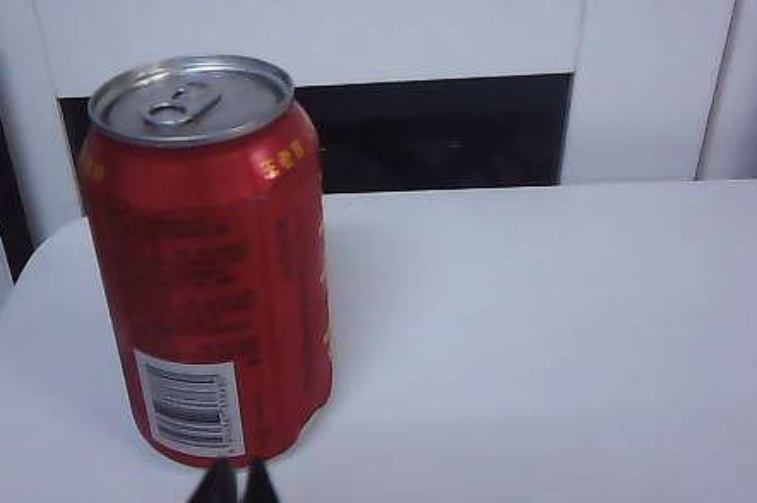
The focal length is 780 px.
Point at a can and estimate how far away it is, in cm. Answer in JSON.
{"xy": [208, 254], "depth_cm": 19.2}
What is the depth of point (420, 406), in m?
0.246
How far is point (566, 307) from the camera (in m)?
0.286
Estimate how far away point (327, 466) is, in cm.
22.7
